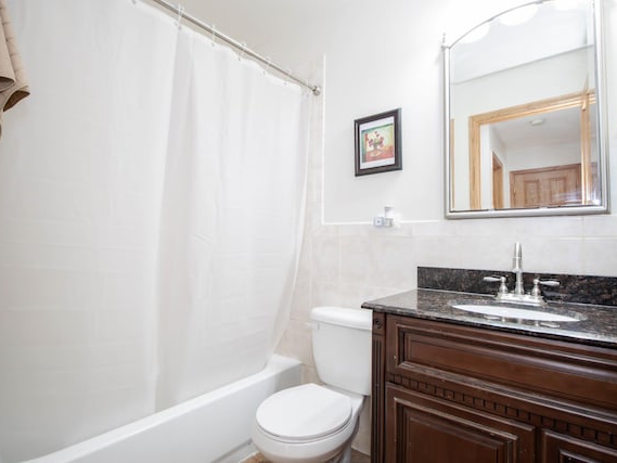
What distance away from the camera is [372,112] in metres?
1.75

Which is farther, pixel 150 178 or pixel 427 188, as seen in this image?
pixel 427 188

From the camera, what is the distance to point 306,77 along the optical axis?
2050mm

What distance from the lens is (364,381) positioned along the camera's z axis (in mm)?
1461

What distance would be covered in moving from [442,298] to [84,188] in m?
1.36

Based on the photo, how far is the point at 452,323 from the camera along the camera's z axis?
0.95 m

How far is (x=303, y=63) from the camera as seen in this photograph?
2.07 meters

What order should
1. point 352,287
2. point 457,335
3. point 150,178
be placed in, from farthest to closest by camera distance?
point 352,287
point 150,178
point 457,335

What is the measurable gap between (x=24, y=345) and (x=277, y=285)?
1.05 m

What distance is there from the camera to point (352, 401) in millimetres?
1455

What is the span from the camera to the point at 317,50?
2.01 meters

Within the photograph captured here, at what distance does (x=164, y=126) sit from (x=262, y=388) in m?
1.33

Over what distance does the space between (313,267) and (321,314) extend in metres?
0.41

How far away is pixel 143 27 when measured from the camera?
1.22 meters

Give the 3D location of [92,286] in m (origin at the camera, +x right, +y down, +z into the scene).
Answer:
(-0.73, 0.19, 1.12)

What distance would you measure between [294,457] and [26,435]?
85cm

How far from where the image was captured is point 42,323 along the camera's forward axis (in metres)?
1.03

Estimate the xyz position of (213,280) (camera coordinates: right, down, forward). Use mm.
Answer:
(-429, 221, 1479)

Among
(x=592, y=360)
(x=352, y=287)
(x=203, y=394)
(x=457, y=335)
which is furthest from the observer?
(x=352, y=287)

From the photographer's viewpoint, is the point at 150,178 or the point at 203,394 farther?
the point at 203,394

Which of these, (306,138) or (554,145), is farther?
(306,138)

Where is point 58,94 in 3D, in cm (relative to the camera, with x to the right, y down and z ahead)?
(-78, -42, 103)

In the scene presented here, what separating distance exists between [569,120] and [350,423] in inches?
56.9
